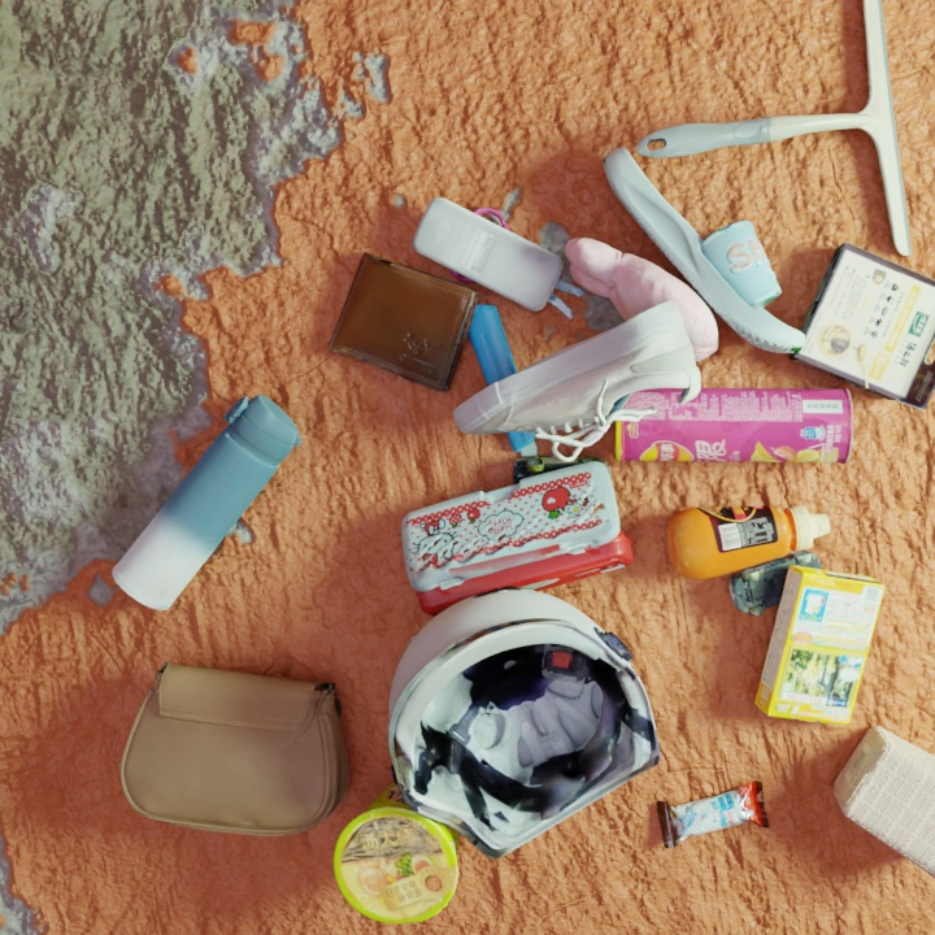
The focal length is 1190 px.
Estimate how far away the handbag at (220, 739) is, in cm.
112.0
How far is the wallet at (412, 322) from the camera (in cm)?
110.2
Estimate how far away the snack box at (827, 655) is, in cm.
109.9
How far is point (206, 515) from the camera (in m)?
1.079
